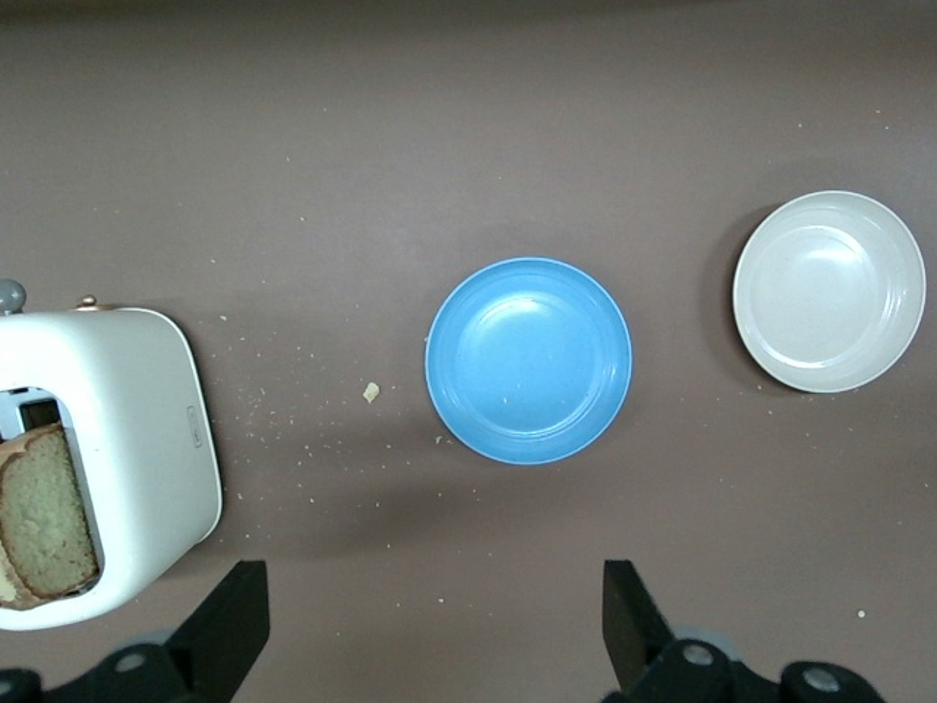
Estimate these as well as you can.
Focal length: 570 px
Query: Looking at the picture, what's the actual width of the blue plate?
1: 74cm 2: 20cm 3: 38cm
Result: 2
Query: Give an estimate of the distance between the toaster located at (106, 372) and the bread slice located at (47, 549).
1: 5cm 2: 12cm
Result: 2
Query: Pick the farther one: the bread slice or the blue plate.
1: the blue plate 2: the bread slice
Result: 1
